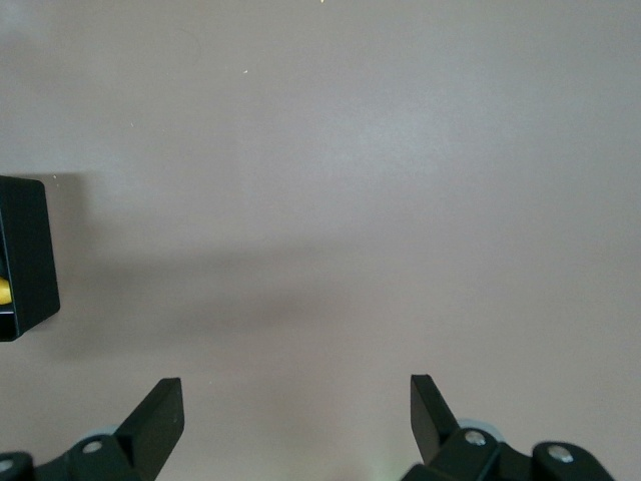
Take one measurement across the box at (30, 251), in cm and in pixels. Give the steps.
Real span ≈ 22.4 cm
Edge pixels: (30, 179), (30, 329)
Apparent span = 329 - 179 = 150 px
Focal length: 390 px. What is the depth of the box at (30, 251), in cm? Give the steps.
Depth = focal length * real span / apparent span = 390 * 22.4 / 150 = 58.2 cm
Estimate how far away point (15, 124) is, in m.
0.61
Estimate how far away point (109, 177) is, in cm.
61.7
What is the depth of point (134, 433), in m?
0.12
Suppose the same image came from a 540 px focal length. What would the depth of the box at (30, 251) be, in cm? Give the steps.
Depth = focal length * real span / apparent span = 540 * 22.4 / 150 = 80.6 cm
